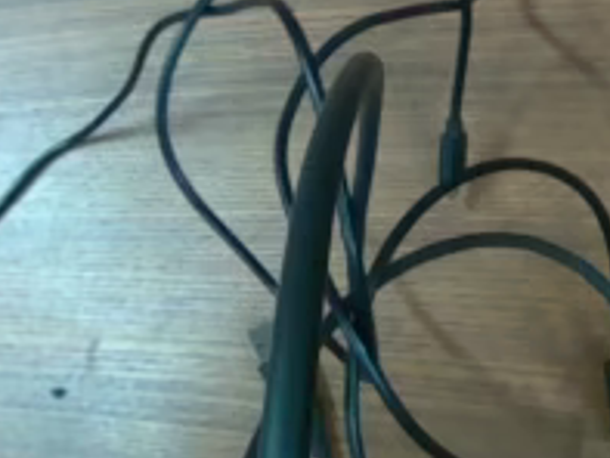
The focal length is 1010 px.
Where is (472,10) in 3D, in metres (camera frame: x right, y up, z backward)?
(0.058, 0.076, -0.354)

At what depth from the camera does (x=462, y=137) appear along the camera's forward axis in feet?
1.13

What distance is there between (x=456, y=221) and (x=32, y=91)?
18.4 cm

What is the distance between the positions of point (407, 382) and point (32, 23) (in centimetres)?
21.6

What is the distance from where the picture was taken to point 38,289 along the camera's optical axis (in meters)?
0.39

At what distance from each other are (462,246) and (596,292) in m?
0.04

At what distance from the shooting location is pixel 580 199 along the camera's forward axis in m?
0.33

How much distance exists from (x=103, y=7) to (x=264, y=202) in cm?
11.2

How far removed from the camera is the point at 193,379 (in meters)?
0.36

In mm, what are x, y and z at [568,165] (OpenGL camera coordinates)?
(87, 21, -334)

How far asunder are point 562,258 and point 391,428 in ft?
0.26

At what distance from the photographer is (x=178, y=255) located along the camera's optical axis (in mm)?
373

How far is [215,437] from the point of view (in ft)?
1.17

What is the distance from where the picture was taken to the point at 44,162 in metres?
0.40

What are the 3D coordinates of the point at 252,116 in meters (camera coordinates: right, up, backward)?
(-0.020, 0.042, -0.374)

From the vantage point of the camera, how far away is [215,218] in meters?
0.37

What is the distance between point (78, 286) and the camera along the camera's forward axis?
384 mm
